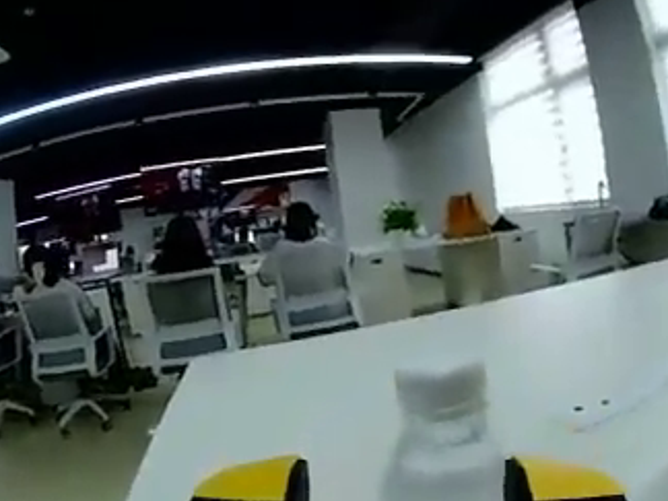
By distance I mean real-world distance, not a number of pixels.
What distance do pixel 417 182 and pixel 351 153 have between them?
3.411ft

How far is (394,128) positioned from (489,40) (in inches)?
81.59

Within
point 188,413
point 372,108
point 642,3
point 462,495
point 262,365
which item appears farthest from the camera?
point 372,108

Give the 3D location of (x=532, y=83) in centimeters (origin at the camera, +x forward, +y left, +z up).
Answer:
(367.4, -184.6, 163.0)

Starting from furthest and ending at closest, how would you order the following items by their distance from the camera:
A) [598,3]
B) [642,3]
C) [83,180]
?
1. [83,180]
2. [598,3]
3. [642,3]

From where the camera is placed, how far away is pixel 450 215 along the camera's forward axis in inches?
135.35

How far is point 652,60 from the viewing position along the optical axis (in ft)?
7.361

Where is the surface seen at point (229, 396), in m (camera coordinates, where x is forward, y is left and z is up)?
(0.654, 0.171, -0.227)

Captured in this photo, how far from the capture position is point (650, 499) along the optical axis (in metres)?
0.226

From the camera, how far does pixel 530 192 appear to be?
3921 millimetres

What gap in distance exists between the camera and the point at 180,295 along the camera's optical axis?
239.0 cm

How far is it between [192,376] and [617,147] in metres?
3.251

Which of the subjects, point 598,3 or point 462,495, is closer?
point 462,495

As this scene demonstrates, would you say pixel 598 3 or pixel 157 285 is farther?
pixel 598 3

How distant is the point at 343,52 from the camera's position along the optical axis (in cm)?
398.7

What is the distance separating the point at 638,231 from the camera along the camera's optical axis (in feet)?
7.139

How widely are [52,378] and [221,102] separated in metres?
3.474

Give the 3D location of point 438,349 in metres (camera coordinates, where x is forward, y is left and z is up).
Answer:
(0.725, -0.175, -0.171)

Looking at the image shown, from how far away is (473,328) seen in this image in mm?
806

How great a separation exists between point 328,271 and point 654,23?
2.879 m

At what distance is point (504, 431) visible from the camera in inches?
15.90

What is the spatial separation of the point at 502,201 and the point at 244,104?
3124mm
